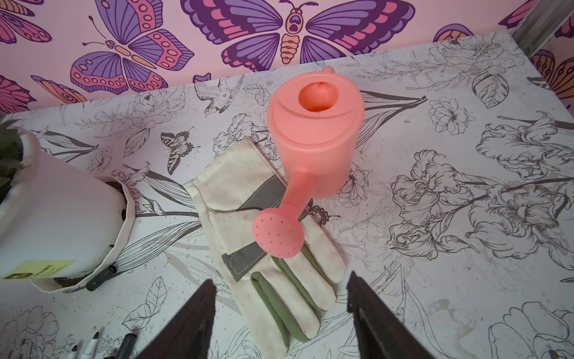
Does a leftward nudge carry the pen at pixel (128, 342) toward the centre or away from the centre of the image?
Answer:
away from the centre
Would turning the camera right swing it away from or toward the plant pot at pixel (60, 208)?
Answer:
away from
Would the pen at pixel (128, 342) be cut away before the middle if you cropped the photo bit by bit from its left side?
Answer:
yes
